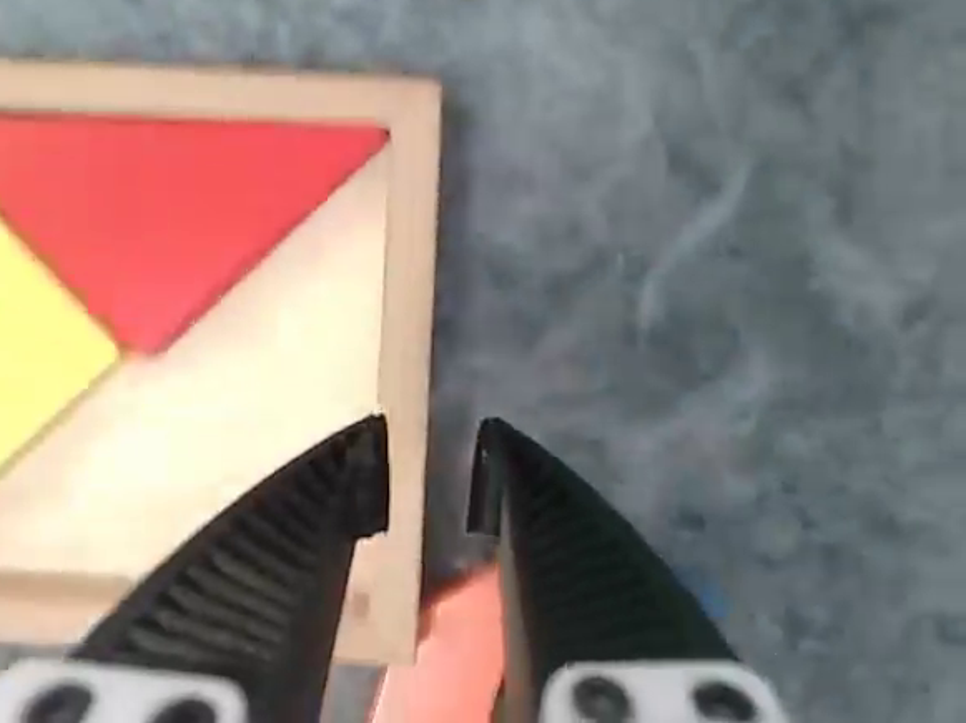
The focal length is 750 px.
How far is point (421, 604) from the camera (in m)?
0.169
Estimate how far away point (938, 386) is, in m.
0.170
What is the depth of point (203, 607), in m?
0.084
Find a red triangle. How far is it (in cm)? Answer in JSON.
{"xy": [152, 215], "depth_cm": 15.3}
